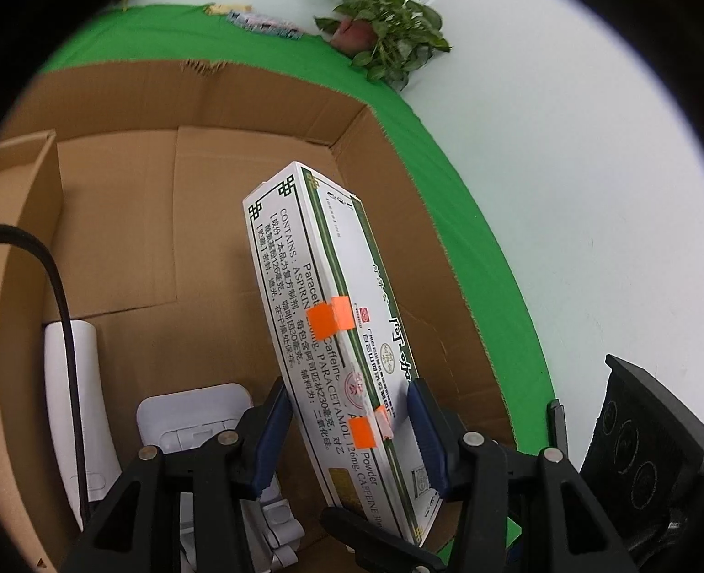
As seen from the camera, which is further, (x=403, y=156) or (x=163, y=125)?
(x=403, y=156)

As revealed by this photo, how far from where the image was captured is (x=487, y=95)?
1.790ft

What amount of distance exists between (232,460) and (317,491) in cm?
10.9

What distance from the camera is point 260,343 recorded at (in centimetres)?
16.7

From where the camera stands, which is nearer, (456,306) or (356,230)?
(356,230)

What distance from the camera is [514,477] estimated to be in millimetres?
58

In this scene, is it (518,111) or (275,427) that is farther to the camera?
(518,111)

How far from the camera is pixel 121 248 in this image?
135 mm

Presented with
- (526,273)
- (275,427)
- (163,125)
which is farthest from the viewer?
(526,273)

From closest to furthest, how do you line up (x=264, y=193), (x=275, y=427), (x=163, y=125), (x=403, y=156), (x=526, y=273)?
1. (x=275, y=427)
2. (x=264, y=193)
3. (x=163, y=125)
4. (x=403, y=156)
5. (x=526, y=273)

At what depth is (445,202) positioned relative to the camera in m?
0.476

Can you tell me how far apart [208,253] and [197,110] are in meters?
0.158

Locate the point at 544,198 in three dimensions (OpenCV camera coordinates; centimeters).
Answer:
(42.3, -20.4, 49.2)

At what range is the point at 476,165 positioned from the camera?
2.006 ft

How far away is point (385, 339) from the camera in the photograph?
0.381ft

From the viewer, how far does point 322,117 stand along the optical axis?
0.277m

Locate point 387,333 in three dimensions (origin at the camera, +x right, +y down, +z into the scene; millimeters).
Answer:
(15, 20, 120)

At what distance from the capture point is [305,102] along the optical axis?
0.248 metres

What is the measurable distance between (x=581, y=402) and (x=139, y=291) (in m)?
0.754

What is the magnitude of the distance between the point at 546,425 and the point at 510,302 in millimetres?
256

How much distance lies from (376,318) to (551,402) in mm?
518

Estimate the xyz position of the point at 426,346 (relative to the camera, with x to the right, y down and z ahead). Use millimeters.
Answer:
(69, 55, 248)

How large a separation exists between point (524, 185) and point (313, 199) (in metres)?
0.614
